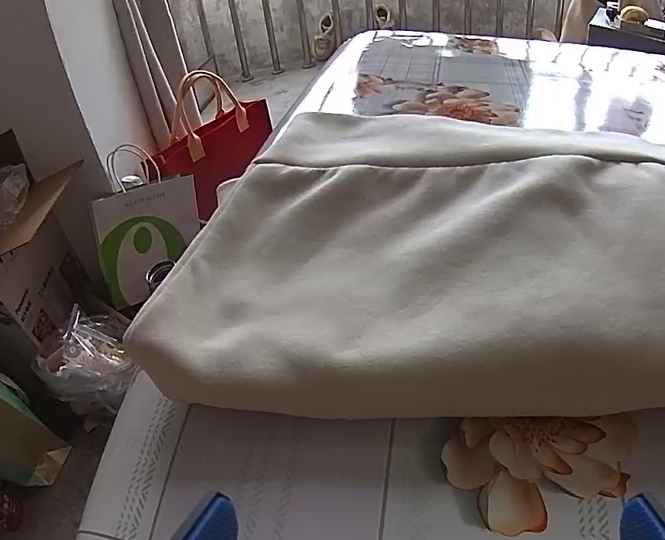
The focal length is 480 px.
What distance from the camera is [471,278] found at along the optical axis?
0.698 feet

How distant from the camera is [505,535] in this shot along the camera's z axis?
0.499 ft

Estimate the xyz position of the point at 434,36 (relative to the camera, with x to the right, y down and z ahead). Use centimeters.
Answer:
(13.5, -36.1, 65.2)

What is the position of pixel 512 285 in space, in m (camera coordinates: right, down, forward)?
(0.080, 0.005, 0.203)

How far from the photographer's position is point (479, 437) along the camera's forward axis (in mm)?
187

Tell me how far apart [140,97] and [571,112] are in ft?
3.40

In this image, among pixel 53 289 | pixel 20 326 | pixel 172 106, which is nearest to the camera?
pixel 20 326

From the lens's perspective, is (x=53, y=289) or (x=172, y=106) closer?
(x=53, y=289)

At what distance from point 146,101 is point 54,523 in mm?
959

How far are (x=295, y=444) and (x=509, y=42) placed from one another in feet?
2.12

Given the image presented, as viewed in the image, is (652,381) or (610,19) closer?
(652,381)

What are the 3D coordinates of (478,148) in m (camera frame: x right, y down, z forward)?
(0.088, -0.078, 0.282)

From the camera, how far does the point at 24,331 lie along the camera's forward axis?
805 mm

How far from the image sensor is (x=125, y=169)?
38.84 inches

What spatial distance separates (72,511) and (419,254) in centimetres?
81.0

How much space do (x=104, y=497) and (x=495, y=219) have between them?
0.24 metres

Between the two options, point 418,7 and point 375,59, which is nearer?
point 375,59

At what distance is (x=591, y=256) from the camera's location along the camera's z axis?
0.660ft

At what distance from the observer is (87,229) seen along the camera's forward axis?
3.274 feet

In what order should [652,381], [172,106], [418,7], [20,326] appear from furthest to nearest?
[418,7]
[172,106]
[20,326]
[652,381]

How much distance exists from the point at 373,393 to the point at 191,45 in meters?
2.32

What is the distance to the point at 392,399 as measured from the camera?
0.626 feet

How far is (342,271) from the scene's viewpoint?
0.796 ft
